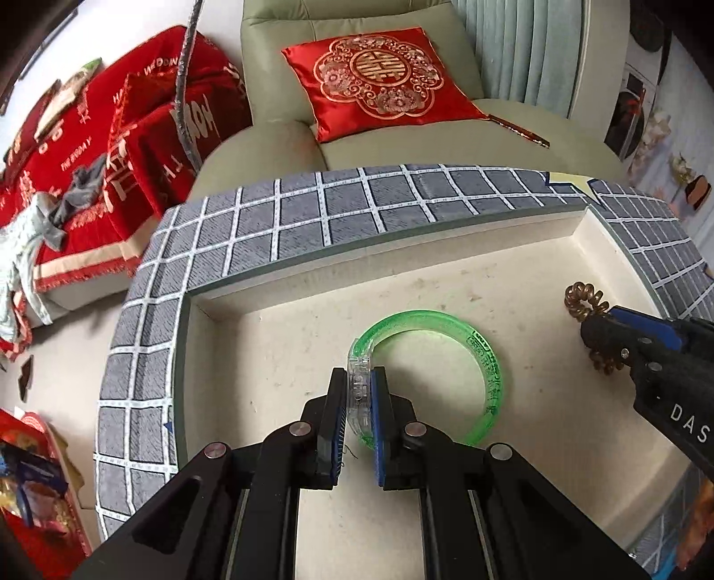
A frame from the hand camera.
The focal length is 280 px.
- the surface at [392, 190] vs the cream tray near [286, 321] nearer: The cream tray near [286, 321].
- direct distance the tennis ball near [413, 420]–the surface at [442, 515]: Not in view.
